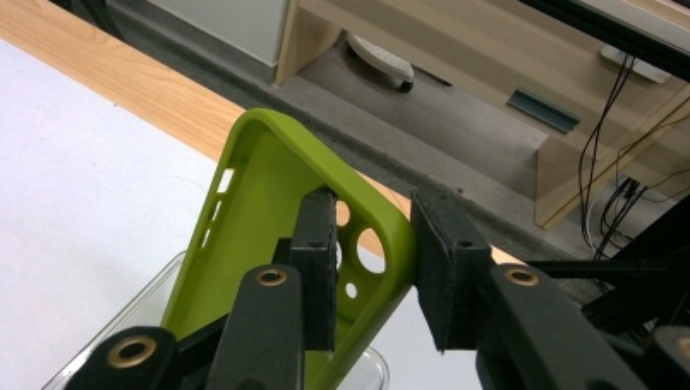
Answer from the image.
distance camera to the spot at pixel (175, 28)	1.504 metres.
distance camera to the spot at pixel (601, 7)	0.914 metres.
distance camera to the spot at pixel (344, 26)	1.260 metres.
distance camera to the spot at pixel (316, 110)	1.482 metres.
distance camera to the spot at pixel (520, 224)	1.392 metres.
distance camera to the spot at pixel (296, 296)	0.064 metres.
